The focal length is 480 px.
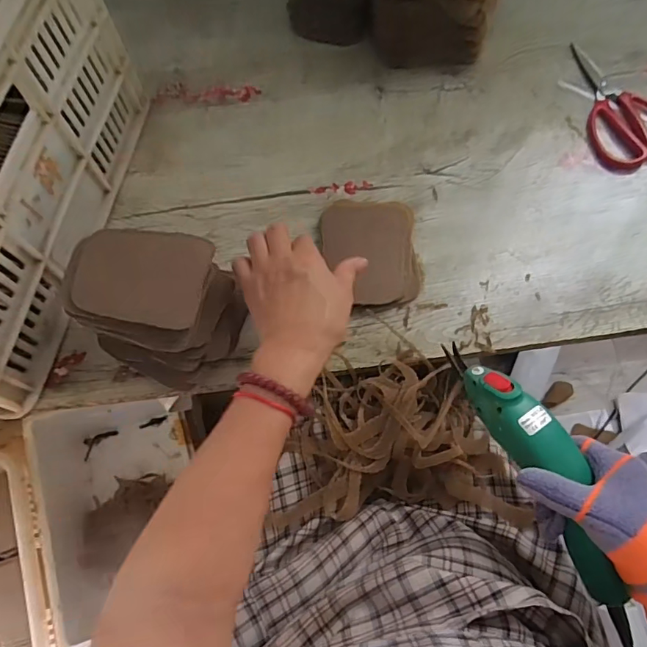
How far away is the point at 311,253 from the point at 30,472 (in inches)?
29.05

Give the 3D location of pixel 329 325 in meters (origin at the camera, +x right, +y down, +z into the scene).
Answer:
(0.007, 0.004, 0.390)

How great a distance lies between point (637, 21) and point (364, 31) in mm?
373

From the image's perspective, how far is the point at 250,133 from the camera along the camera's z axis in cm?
62.0

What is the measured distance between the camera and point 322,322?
15.08 inches

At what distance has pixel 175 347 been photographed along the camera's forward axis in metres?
0.42

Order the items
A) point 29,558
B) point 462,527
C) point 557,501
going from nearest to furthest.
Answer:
point 557,501 < point 462,527 < point 29,558

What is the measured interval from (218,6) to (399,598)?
76.7 cm

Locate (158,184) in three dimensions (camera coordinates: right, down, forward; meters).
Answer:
(-0.186, -0.154, 0.603)

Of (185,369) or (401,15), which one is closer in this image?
(185,369)

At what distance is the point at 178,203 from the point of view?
1.946ft

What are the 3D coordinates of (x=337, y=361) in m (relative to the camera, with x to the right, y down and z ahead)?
(0.016, 0.042, 0.486)

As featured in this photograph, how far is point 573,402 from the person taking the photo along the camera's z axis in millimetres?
983

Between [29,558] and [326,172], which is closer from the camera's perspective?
[326,172]

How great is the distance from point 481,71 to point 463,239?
25.4 centimetres

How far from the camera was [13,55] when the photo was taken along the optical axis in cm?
44.6

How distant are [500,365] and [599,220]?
52.9 centimetres

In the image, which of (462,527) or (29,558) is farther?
(29,558)

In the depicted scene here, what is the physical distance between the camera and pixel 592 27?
2.185ft

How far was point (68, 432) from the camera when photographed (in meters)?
1.00

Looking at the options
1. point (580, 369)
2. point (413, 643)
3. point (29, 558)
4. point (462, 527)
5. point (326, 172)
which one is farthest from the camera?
point (580, 369)

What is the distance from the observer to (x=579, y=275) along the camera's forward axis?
50.4 centimetres

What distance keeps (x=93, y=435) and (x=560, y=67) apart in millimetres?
1042
